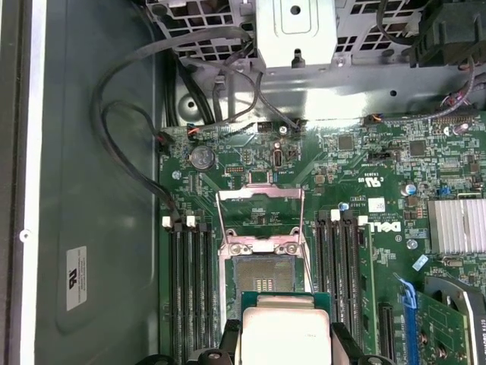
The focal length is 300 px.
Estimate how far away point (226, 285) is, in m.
0.252
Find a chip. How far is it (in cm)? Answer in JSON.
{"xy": [285, 334], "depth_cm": 14.6}
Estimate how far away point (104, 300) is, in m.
0.181
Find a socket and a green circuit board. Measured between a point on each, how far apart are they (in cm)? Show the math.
Socket: at (262, 276), depth ≈ 24.9 cm
Green circuit board: at (357, 160), depth ≈ 25.2 cm
Difference across the image ≈ 12.5 cm
Depth difference = 25.2 - 24.9 = 0.3 cm
Straight-line distance = √(difference across the image² + depth difference²) = √(12.5² + 0.3²) = 12.5 cm
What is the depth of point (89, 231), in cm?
16.7
